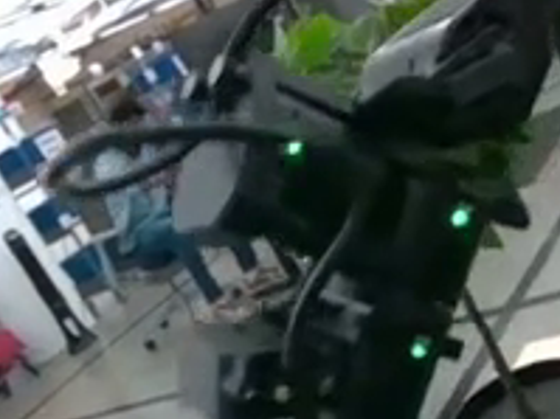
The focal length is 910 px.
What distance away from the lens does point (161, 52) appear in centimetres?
548.1

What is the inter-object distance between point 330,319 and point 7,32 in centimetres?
538.5

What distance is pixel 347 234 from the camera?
35.3 cm

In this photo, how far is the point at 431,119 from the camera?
0.372m

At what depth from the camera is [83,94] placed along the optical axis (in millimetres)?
5521

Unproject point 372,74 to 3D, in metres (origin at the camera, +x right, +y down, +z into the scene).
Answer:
(0.042, -0.059, 0.414)

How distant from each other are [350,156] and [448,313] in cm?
8.0

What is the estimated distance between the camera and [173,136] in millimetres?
357

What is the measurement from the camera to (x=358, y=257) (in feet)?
1.192

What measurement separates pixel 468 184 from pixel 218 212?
4.29 inches

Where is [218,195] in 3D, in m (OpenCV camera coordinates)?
(-0.023, -0.004, 0.351)

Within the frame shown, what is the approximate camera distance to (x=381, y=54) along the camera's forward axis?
0.429m

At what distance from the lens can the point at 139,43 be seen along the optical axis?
5483mm

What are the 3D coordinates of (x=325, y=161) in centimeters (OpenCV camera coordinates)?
(1.8, -1.7, 35.2)

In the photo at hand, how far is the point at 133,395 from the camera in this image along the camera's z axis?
15.092 feet
